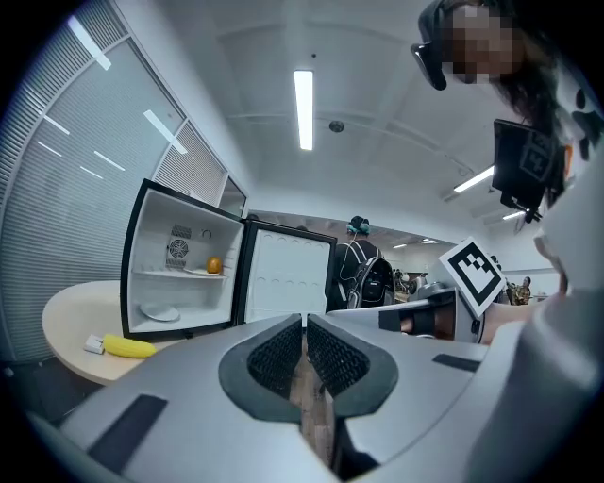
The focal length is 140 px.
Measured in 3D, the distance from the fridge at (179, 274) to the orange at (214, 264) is 0.14 meters.
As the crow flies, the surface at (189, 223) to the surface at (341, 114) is 2.95 meters.
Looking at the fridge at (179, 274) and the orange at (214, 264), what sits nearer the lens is the fridge.
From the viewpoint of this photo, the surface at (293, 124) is 2.16 meters away.
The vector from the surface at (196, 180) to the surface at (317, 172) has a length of 2.38 meters.
